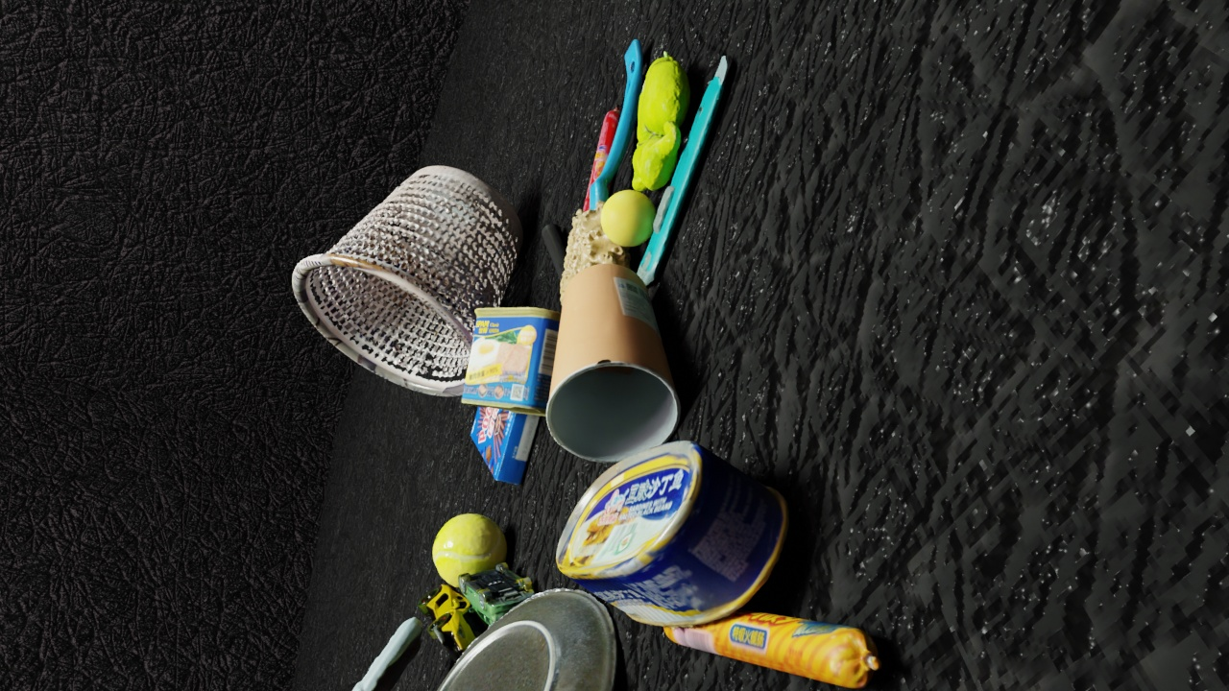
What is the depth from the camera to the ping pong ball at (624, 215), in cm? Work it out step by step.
Opposite edges: (627, 189), (627, 247)
Physical size across the view ≈ 4.1 cm
Size in the image = 247 - 189 = 58 px
Focal length ≈ 880 px
Depth = focal length × physical size / size in the image = 880 × 4.1 / 58 = 62.2 cm
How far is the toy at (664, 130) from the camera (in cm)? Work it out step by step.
Opposite edges: (668, 54), (641, 191)
Physical size across the view ≈ 10.0 cm
Size in the image = √((668 - 641)² + (191 - 54)²) = 140 px
Depth = focal length × physical size / size in the image = 880 × 10.0 / 140 = 62.9 cm
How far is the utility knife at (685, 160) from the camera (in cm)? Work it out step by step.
Opposite edges: (724, 56), (642, 280)
Physical size across the view ≈ 16.0 cm
Size in the image = √((724 - 642)² + (280 - 56)²) = 239 px
Depth = focal length × physical size / size in the image = 880 × 16.0 / 239 = 58.9 cm
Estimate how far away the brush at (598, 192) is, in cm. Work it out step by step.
Opposite edges: (638, 41), (563, 304)
Physical size across the view ≈ 21.9 cm
Size in the image = √((638 - 563)² + (304 - 41)²) = 273 px
Depth = focal length × physical size / size in the image = 880 × 21.9 / 273 = 70.6 cm
